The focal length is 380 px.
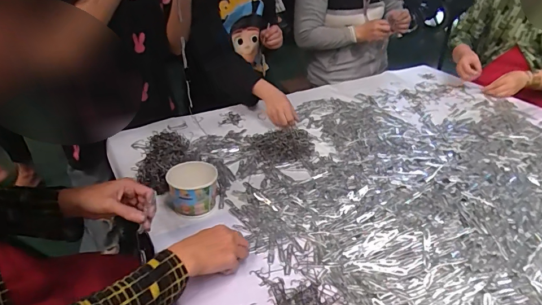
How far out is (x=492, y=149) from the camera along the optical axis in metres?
0.910

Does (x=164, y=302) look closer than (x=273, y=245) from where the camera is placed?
Yes

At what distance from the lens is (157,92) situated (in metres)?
1.005

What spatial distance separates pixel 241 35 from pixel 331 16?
388 mm

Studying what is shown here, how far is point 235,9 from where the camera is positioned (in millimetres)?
1155

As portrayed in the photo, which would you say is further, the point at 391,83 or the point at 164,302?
the point at 391,83

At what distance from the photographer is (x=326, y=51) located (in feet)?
4.747

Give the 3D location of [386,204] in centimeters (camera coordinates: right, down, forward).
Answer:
(20.6, 9.3, 67.5)

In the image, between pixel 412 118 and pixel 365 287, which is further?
pixel 412 118

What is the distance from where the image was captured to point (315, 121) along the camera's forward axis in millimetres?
1070

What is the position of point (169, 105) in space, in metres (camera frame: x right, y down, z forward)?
(-0.284, -0.130, 1.058)

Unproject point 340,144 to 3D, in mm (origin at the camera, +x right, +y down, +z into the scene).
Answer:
(171, -19, 937)

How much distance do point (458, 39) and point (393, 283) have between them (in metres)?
1.181

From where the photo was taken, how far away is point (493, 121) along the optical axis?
1048mm

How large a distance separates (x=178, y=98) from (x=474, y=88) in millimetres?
994

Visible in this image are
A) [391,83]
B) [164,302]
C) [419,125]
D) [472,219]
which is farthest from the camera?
[391,83]

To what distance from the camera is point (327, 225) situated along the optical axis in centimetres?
67.9

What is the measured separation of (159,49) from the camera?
37.54 inches

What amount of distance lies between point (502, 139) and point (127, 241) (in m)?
1.028

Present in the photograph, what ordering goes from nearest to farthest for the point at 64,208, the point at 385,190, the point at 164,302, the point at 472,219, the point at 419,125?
the point at 164,302, the point at 64,208, the point at 472,219, the point at 385,190, the point at 419,125

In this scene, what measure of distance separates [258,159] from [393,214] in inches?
13.81

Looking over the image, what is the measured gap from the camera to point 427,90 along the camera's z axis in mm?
1298

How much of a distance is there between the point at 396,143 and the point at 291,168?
11.26 inches
